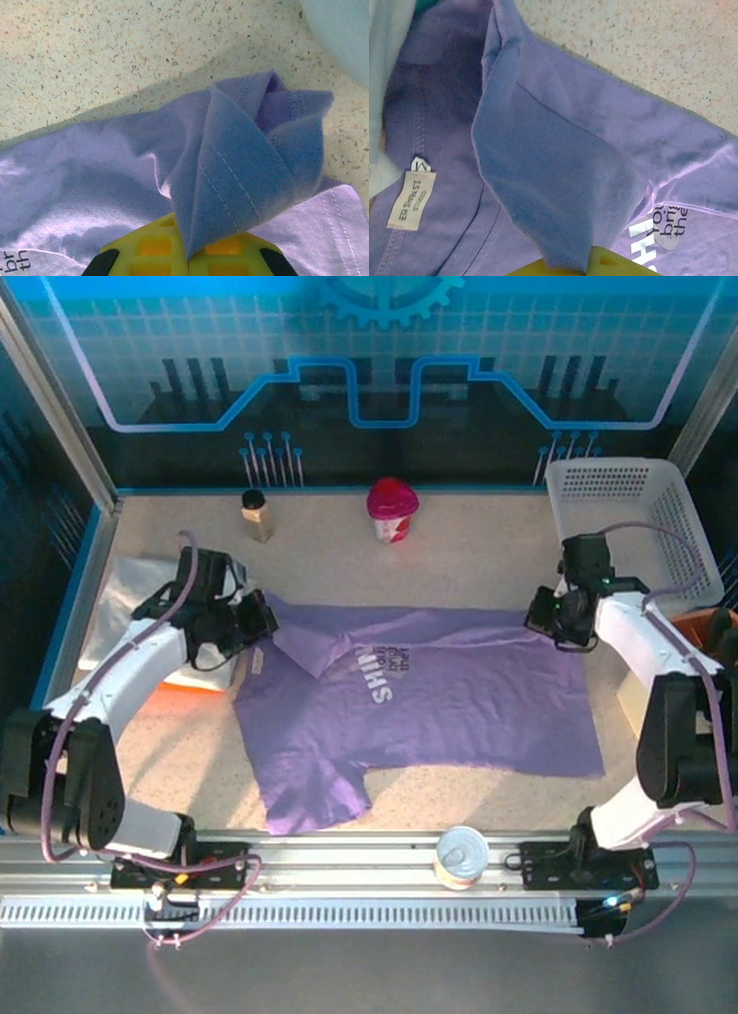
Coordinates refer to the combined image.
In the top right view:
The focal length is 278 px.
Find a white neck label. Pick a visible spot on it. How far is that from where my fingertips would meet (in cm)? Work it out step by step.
Where the fingertips would meet: pixel (584, 262), depth ~ 9.3 cm
White neck label: pixel (411, 199), depth ~ 16.7 cm
Forward = object depth - fingertip depth = 16.7 - 9.3 = 7.4 cm
Right of the fingertips ~ -10.4 cm
Down from the fingertips ~ -1.1 cm
Straight-line distance = sqrt(forward**2 + right**2 + down**2) = sqrt(7.4**2 + (-10.4)**2 + (-1.1)**2) = 12.8 cm
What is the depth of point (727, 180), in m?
0.34
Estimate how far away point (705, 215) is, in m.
0.33
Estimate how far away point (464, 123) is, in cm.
17.8
